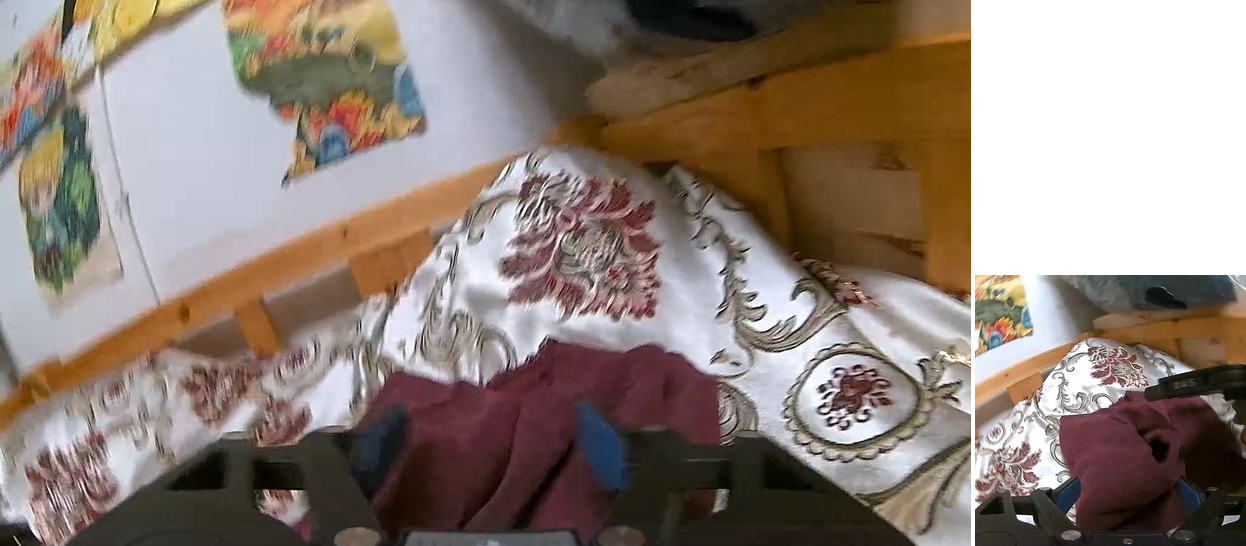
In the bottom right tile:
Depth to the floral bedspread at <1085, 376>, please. about 0.483 m
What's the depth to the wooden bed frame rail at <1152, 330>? about 0.519 m
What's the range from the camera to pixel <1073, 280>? about 0.538 m
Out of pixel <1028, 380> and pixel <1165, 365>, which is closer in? pixel <1165, 365>
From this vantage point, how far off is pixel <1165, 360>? about 0.489 m
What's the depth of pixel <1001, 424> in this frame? about 0.483 m
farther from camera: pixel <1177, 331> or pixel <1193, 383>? pixel <1177, 331>
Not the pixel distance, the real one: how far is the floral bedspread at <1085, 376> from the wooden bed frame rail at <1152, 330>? about 0.237 m
